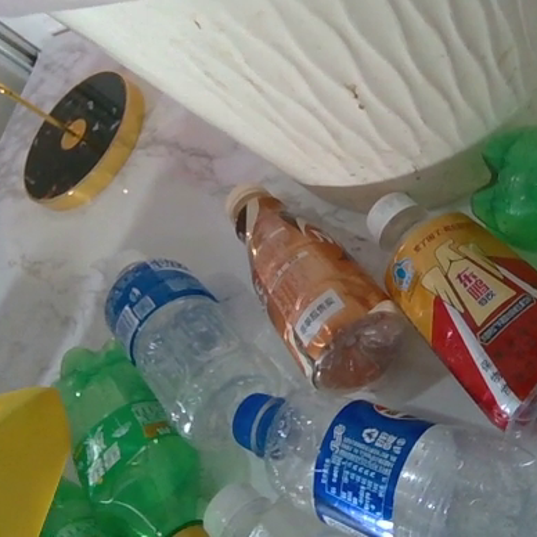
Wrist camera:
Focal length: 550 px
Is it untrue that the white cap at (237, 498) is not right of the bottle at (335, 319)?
no
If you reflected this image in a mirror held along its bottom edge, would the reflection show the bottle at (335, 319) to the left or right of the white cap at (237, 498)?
right
